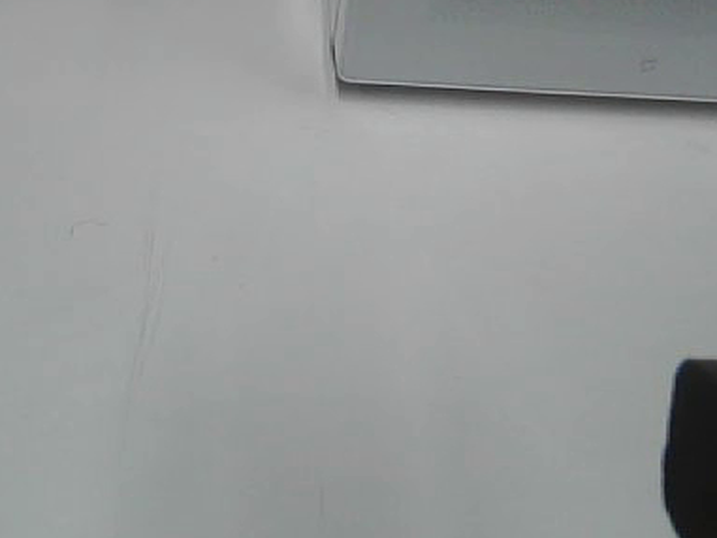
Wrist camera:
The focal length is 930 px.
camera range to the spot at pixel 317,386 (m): 0.434
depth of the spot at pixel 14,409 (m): 0.409
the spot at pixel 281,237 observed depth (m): 0.484
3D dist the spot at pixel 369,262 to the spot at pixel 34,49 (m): 0.250
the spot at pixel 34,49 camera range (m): 0.551
